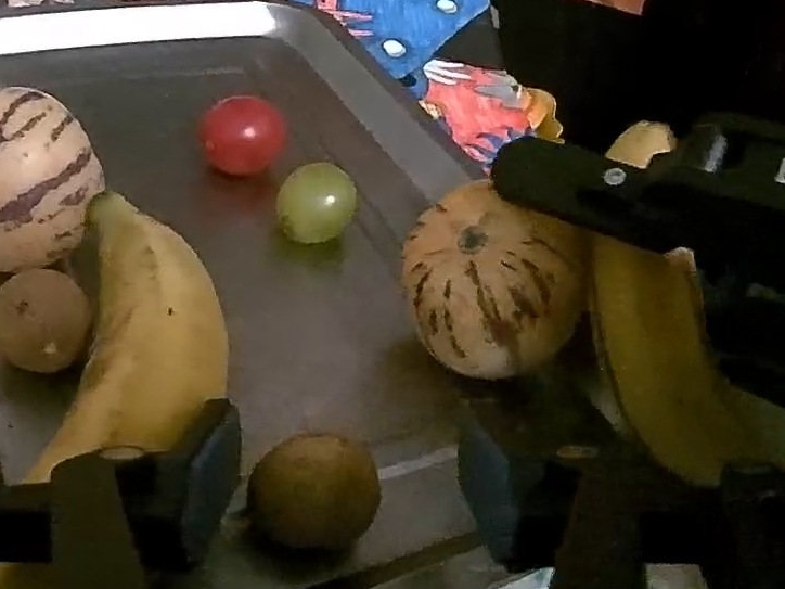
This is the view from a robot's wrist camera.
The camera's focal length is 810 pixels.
### In a horizontally flipped copy of this photo, is the red cherry tomato at pixel (243, 133) to the left or right of the brown round fruit at pixel (36, 319)?
left

### If the small brown fruit at pixel (313, 491) and the brown round fruit at pixel (36, 319) swapped places, would the small brown fruit at pixel (313, 491) end up farther left in the picture?
yes

### If the screen darkens row by row starting at the top, which of the brown round fruit at pixel (36, 319) or the red cherry tomato at pixel (243, 133) goes dark first?
the red cherry tomato

### Using the usual image convention with the origin at the top-left corner, which has a greater row index: the red cherry tomato at pixel (243, 133) or the brown round fruit at pixel (36, 319)?
the brown round fruit

